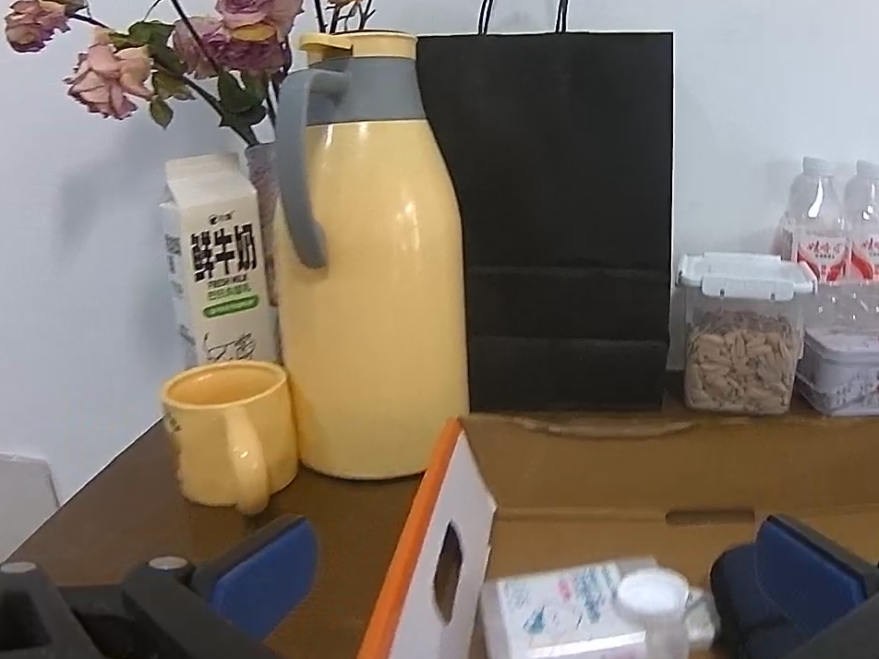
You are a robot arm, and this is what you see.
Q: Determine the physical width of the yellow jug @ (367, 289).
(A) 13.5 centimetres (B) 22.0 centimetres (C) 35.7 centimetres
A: (A) 13.5 centimetres
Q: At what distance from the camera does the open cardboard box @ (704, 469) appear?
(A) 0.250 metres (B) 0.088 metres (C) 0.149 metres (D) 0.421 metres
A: (D) 0.421 metres
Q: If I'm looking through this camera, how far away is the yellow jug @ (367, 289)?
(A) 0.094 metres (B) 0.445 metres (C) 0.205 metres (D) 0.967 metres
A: (B) 0.445 metres
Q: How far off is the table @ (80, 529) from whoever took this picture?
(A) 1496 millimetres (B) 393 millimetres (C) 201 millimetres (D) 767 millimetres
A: (B) 393 millimetres
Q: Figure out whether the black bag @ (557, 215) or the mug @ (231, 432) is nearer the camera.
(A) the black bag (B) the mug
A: (B) the mug
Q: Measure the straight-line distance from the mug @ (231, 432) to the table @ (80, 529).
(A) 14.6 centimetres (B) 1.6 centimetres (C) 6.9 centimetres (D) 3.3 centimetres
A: (A) 14.6 centimetres
